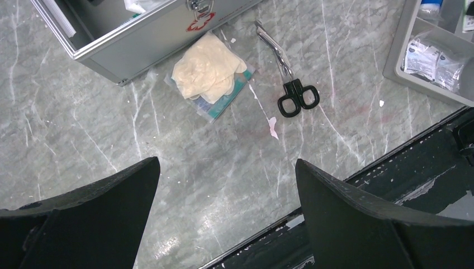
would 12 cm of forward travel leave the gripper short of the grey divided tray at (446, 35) yes
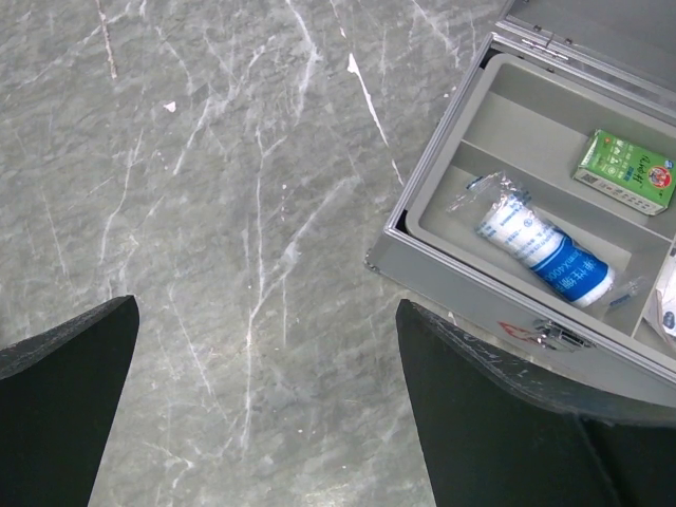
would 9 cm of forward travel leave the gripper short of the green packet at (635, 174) yes
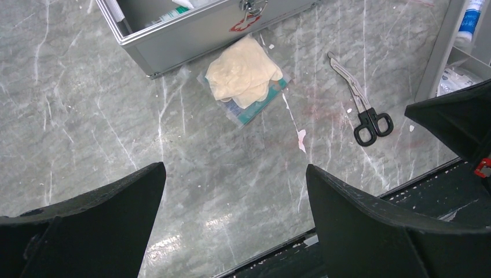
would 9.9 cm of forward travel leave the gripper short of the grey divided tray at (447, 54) yes
